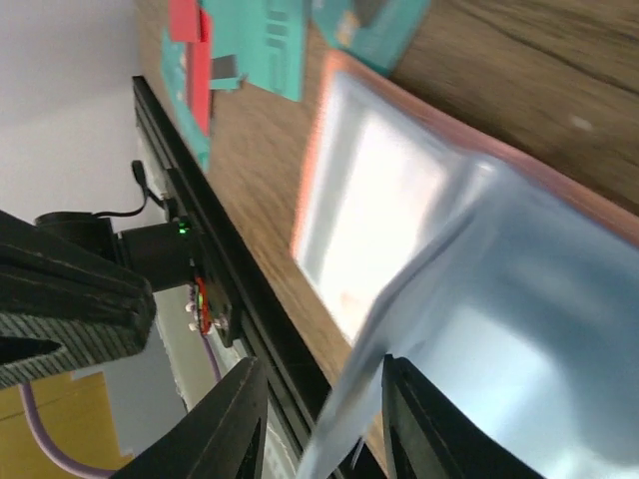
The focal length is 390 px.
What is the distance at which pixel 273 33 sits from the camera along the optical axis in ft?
0.603

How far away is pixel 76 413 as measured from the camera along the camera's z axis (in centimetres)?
308.2

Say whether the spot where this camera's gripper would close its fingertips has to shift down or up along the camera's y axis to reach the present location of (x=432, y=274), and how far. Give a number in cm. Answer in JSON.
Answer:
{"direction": "up", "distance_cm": 2.5}

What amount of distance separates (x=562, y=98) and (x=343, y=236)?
8.4cm

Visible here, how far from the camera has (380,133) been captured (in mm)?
120

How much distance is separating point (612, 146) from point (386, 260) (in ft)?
0.227

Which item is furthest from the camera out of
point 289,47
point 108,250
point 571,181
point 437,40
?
point 108,250

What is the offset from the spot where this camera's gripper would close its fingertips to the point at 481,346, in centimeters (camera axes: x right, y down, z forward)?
(4.5, -0.4, 1.4)

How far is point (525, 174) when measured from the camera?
91 mm

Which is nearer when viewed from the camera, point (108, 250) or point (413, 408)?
point (413, 408)

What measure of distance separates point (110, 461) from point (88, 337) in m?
3.648

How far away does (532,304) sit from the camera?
9.4 centimetres

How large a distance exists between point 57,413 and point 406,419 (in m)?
3.875

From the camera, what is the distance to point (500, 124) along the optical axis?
100 mm

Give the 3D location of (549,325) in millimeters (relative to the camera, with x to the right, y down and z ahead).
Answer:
(55, 20, 91)

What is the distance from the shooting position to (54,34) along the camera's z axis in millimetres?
465

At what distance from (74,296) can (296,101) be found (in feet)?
0.448

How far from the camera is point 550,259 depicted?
8.8cm

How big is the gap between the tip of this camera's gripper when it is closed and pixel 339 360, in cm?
10.7

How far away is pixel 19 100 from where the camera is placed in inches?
19.32

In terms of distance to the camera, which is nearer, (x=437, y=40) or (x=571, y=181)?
(x=571, y=181)

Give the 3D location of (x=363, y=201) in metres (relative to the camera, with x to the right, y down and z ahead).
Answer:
(0.016, -0.013, 0.135)

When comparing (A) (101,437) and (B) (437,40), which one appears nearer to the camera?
(B) (437,40)

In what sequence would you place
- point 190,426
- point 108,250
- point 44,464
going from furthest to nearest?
point 44,464
point 108,250
point 190,426

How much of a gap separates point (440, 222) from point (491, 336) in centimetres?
3.4

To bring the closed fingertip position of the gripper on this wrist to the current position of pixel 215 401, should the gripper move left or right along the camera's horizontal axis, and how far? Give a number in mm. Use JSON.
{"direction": "left", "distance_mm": 20}

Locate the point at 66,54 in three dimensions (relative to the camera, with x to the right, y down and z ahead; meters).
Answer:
(-0.315, -0.232, 0.483)
